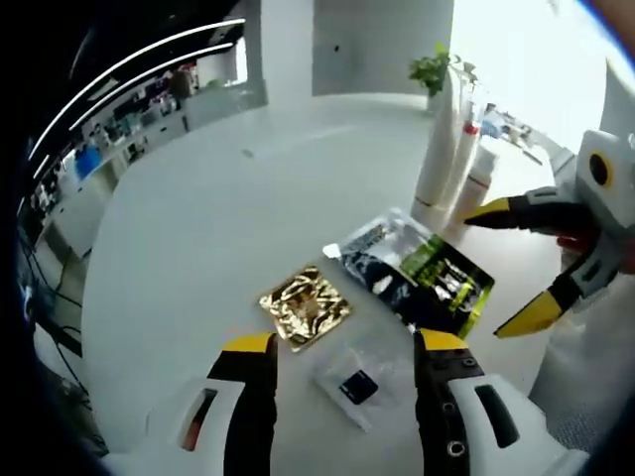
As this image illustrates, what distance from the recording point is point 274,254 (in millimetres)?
215

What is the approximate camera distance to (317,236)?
23.3cm

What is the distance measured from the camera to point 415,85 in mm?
1852

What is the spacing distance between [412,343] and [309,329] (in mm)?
86

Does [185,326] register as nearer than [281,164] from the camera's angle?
Yes

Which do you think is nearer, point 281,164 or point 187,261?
point 187,261

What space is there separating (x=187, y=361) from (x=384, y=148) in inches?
18.77

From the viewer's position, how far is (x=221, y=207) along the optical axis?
270mm

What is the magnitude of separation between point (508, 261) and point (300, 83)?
2911mm

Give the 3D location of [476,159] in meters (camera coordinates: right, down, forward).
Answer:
(0.138, -0.085, 0.165)

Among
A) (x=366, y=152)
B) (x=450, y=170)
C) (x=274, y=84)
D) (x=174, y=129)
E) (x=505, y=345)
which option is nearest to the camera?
(x=505, y=345)

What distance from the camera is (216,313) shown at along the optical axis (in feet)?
0.55

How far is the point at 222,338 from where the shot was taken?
0.495ft

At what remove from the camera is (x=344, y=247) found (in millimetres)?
219

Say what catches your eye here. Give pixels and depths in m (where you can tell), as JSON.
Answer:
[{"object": "potted plant", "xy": [433, 67]}, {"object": "gold foil sachet", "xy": [304, 305], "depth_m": 0.176}, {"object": "tall white tube", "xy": [438, 149], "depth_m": 0.173}, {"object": "white table", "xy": [197, 197], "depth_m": 0.290}, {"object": "small clear sachet", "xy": [358, 382]}]

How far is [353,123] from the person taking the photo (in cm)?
53.2

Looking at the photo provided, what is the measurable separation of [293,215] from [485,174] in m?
0.23

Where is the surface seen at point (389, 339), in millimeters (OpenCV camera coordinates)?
(42, 78, 156)
